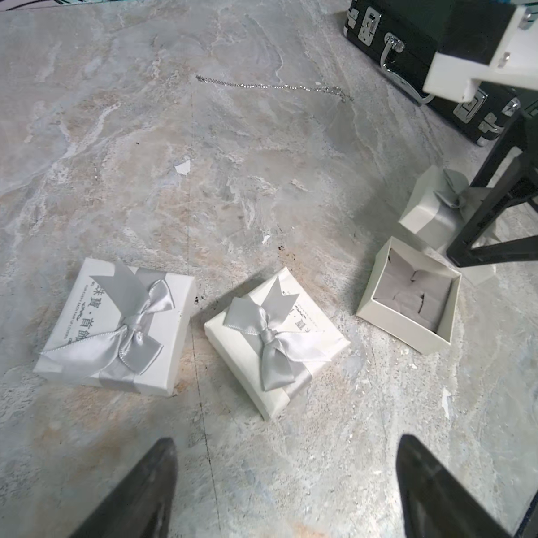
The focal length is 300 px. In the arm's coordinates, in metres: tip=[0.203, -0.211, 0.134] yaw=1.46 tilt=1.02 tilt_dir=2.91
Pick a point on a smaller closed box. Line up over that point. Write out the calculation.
Smaller closed box: at (275, 340)
Where the gripper would land: (249, 456)
Offset right in the image ≈ 0.009 m
Offset up in the image ≈ 0.062 m
Image right, in the arm's axes = (cos(yaw), sin(yaw)) = (cos(1.46), sin(1.46)) = (0.111, 0.994)
Image up, in the arm's axes = (-sin(yaw), cos(yaw)) = (-0.994, 0.111)
Move = offset right × image right + offset up × image up = 0.009 × (0.111, 0.994) + 0.062 × (-0.994, 0.111) = (-0.061, 0.016) m
Goal = tip + move = (0.203, -0.211) + (-0.061, 0.016) = (0.142, -0.195) m
Length of the move = √((-0.061)² + 0.016²) = 0.063 m
Lined up before the move (within 0.02 m)? 0.063 ≥ 0.02, so no
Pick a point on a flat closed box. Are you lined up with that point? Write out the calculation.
Flat closed box: at (114, 322)
Where the gripper would land: (249, 456)
Offset right in the image ≈ -0.092 m
Offset up in the image ≈ 0.068 m
Image right, in the arm's axes = (cos(yaw), sin(yaw)) = (cos(1.46), sin(1.46)) = (0.111, 0.994)
Image up, in the arm's axes = (-sin(yaw), cos(yaw)) = (-0.994, 0.111)
Move = offset right × image right + offset up × image up = -0.092 × (0.111, 0.994) + 0.068 × (-0.994, 0.111) = (-0.078, -0.084) m
Goal = tip + move = (0.203, -0.211) + (-0.078, -0.084) = (0.125, -0.295) m
Length of the move = √((-0.078)² + (-0.084)²) = 0.115 m
Lined up (within 0.02 m)? 0.115 ≥ 0.02, so no
